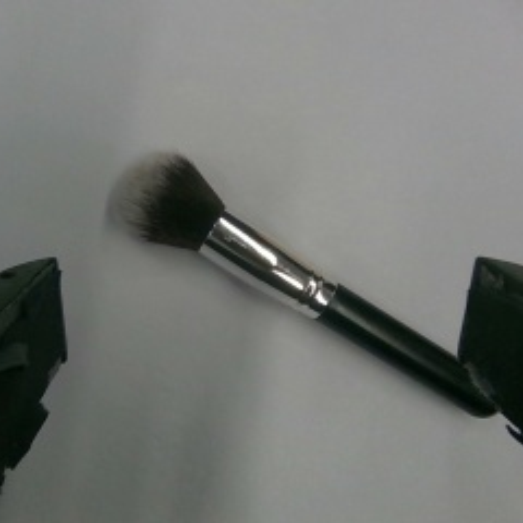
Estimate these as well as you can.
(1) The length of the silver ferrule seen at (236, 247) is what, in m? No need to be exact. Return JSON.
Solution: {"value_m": 0.05}
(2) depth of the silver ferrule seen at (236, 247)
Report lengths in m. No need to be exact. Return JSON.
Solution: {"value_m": 0.17}
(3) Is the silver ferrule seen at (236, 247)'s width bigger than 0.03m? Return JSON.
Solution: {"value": false}
